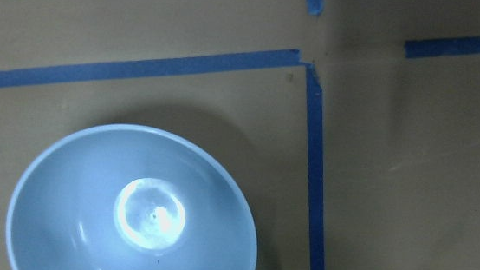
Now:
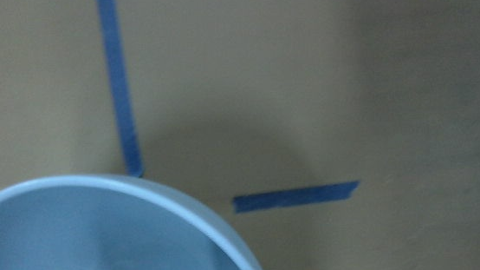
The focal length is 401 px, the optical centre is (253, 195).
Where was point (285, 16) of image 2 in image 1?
out of view
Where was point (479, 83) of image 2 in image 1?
out of view
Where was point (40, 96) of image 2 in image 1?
out of view
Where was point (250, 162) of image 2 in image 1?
[427, 6]
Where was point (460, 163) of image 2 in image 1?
out of view
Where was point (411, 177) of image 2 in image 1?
out of view
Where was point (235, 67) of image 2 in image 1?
out of view
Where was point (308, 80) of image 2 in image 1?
out of view
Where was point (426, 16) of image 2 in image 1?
out of view
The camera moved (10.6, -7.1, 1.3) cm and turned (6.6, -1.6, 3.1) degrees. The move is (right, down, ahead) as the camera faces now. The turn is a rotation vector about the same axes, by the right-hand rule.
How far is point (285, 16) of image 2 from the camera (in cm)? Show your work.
In image 1: out of view, so can't triangulate
Depth ≈ 21.7 cm
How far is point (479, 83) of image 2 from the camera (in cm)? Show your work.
In image 1: out of view, so can't triangulate
Depth ≈ 22.3 cm
